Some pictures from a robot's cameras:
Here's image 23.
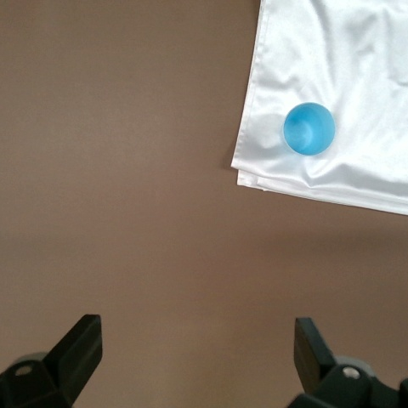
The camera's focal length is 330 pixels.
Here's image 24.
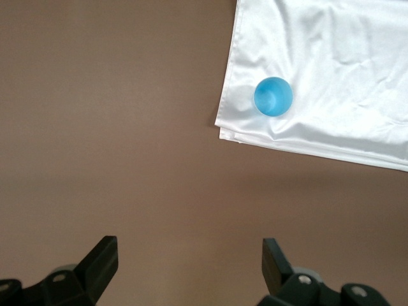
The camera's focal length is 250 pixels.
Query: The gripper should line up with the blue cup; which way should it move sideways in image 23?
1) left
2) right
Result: 2) right
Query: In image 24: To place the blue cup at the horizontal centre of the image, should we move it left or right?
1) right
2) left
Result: 2) left
